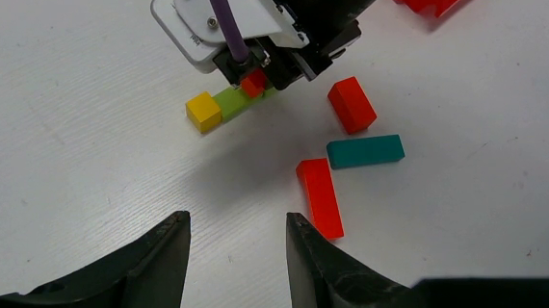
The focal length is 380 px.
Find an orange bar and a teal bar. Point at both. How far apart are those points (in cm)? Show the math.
Orange bar: pixel (320, 196), depth ≈ 34.4 cm
Teal bar: pixel (364, 150), depth ≈ 37.7 cm
Offset in the image plane ≈ 6.7 cm
Depth offset = 37.7 − 34.4 = 3.3 cm
Straight-line distance = √(offset in the image plane² + depth offset²) = √(6.7² + 3.3²) = 7.5 cm
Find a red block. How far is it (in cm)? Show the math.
Pixel: (351, 104)
Edge pixels: (336, 114), (367, 98)
Size in pixels = √((367 − 336)² + (114 − 98)²) = 35 px
True size ≈ 3.4 cm
Distance = focal length × true size ÷ size in pixels = 380 × 3.4 ÷ 35 = 36.9 cm
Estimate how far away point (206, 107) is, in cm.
35.6
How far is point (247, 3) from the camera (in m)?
0.178
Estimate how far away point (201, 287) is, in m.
0.333
